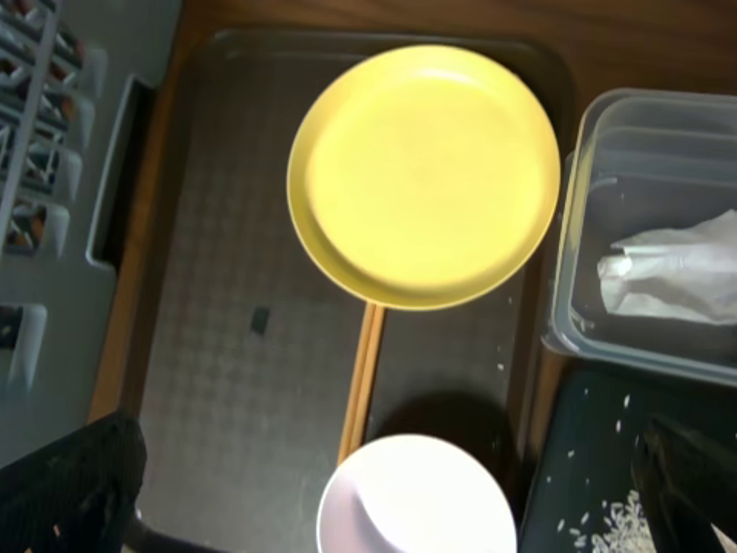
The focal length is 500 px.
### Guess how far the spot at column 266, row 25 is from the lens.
around 0.399 m

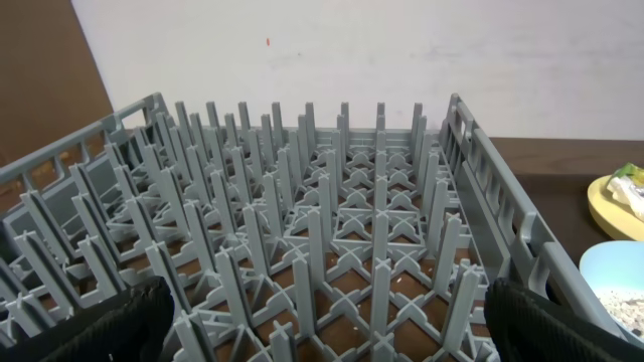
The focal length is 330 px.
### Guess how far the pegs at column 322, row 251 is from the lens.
around 0.280 m

